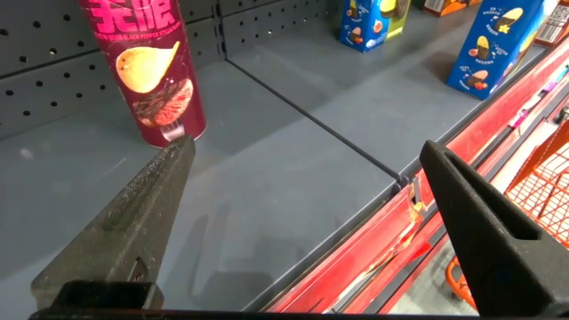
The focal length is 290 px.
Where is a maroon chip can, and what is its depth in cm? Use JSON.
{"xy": [137, 26], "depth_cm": 17.5}
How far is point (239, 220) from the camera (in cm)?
19.5
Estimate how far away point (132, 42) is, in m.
0.18
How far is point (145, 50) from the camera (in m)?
0.19
